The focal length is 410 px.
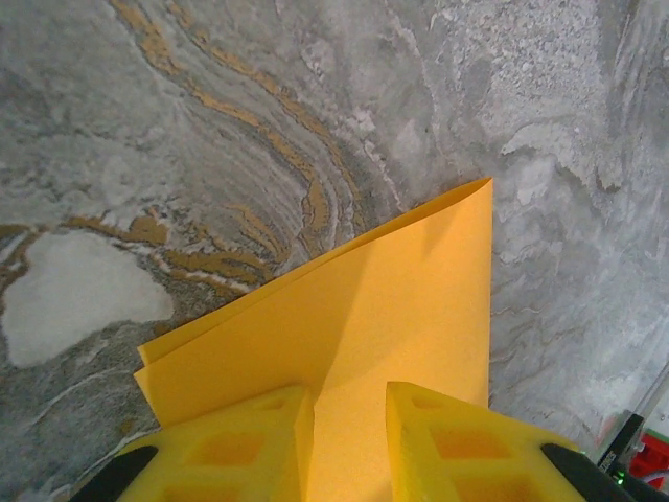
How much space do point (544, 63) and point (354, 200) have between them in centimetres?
8.1

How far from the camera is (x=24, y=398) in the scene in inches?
2.21

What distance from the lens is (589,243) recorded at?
0.19m

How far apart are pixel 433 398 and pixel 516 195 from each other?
81 millimetres

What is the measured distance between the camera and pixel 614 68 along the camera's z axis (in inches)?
6.13

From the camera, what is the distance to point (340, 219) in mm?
85

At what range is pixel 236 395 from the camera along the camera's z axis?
0.08 m

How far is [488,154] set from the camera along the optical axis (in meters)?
0.12

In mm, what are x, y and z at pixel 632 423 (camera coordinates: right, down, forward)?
(307, 179, 424)

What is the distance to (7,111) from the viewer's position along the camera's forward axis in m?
0.05

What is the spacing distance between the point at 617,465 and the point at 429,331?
40.3 cm

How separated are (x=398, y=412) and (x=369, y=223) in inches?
1.56

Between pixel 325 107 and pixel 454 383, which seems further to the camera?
pixel 454 383

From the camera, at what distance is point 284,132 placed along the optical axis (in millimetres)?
71

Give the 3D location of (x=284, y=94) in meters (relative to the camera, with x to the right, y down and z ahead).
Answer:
(-0.009, -0.027, 0.069)

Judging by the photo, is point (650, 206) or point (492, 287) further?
point (650, 206)

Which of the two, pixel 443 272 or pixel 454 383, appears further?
pixel 454 383

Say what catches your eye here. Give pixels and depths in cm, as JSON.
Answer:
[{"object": "paper", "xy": [418, 303], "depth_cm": 10.8}]
